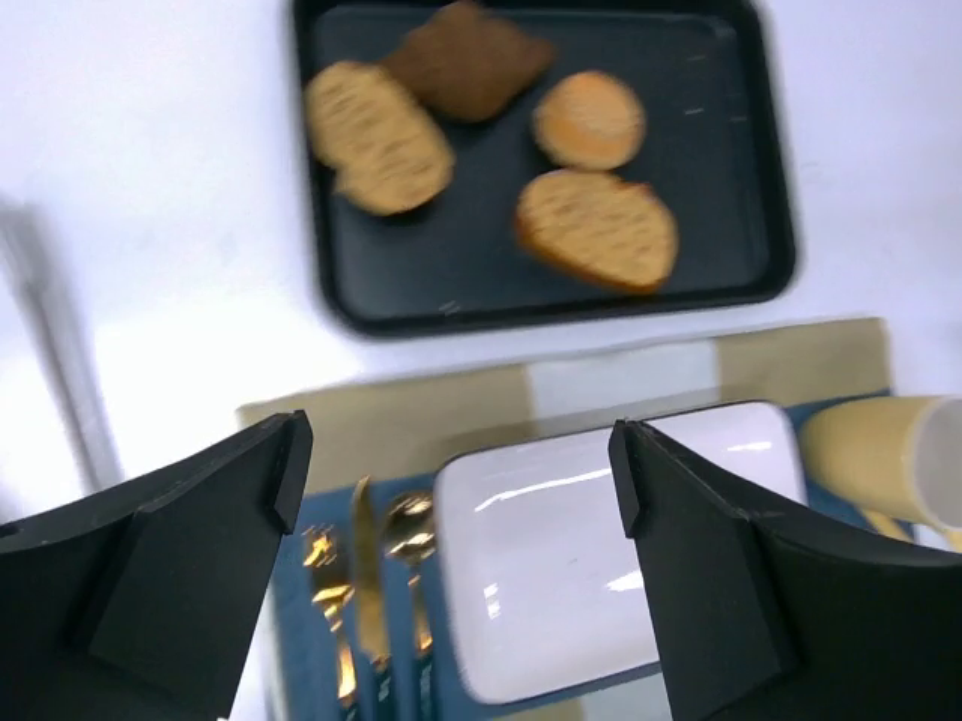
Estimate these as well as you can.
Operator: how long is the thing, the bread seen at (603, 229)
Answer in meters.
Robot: 0.114 m
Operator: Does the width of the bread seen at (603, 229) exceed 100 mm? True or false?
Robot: false
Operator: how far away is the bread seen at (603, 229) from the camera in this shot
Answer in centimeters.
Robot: 39.1 cm
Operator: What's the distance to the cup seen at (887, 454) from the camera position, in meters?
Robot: 0.352 m
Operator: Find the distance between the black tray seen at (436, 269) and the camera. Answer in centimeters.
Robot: 38.6 cm
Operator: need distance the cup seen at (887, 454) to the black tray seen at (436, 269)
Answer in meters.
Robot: 0.300 m
